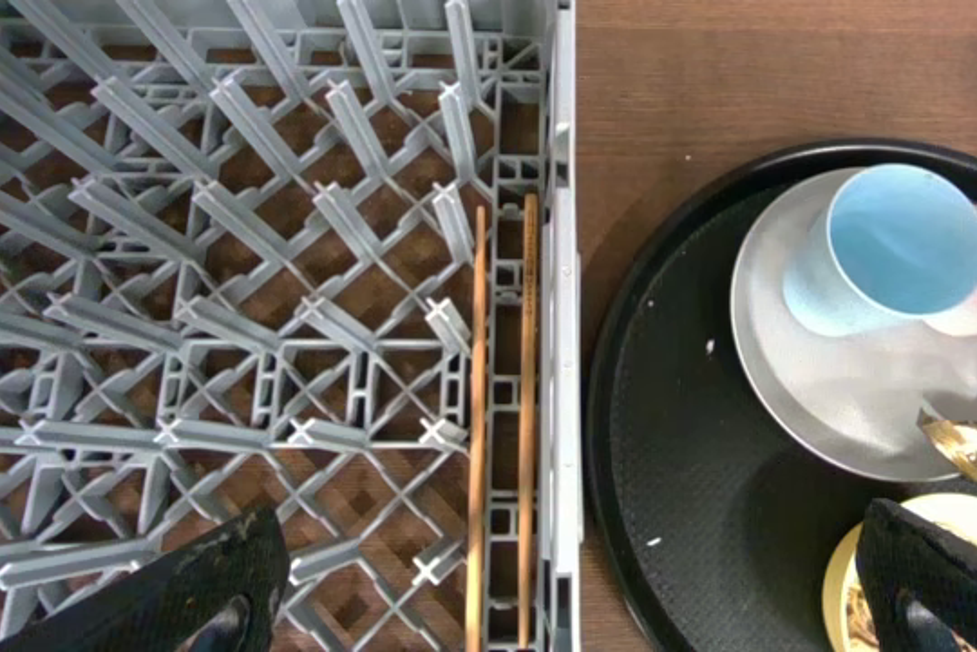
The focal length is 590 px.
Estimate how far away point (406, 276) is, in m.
0.343
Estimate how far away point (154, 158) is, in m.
0.347
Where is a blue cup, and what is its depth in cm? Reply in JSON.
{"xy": [887, 265], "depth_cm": 30.1}
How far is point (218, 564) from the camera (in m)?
0.077
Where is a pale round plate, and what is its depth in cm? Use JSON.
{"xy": [842, 388], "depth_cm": 34.3}
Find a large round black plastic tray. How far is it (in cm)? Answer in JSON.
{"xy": [726, 513], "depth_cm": 32.4}
